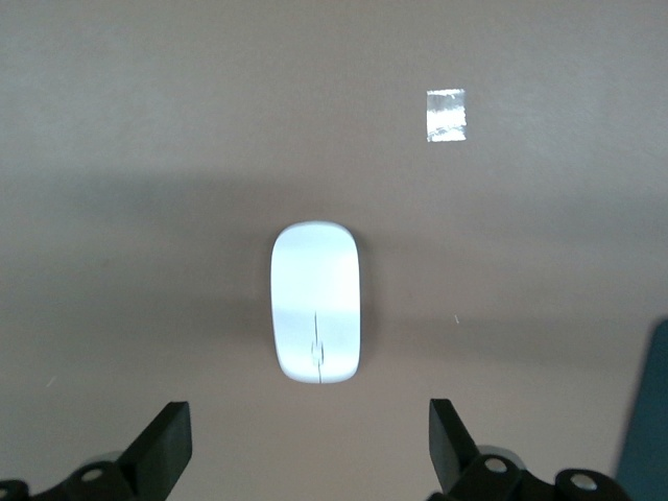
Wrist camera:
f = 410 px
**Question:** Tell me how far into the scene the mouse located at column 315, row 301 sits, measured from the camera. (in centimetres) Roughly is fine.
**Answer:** 27 cm.

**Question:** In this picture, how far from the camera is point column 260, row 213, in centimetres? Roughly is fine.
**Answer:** 27 cm.

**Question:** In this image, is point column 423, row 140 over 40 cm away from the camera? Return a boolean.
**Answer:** False

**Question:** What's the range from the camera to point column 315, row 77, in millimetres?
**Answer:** 249 mm.

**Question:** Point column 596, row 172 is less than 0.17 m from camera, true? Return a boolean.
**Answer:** False

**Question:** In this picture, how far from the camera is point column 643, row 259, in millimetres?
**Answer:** 269 mm.

